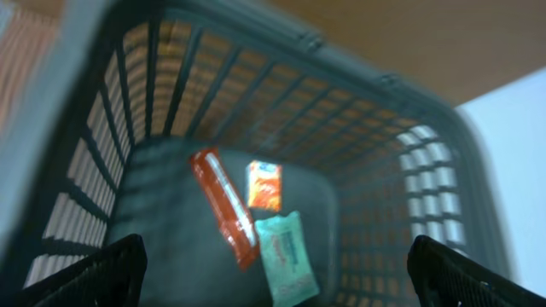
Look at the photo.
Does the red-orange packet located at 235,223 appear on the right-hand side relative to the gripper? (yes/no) No.
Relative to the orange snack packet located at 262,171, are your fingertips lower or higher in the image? Lower.
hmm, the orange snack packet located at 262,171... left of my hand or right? Left.
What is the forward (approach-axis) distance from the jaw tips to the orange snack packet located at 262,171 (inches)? About 12.7 in.
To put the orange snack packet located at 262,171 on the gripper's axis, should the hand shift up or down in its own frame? Down.
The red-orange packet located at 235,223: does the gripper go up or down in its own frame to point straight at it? Down.
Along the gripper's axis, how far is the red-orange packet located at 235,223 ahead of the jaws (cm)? About 24.8 cm.
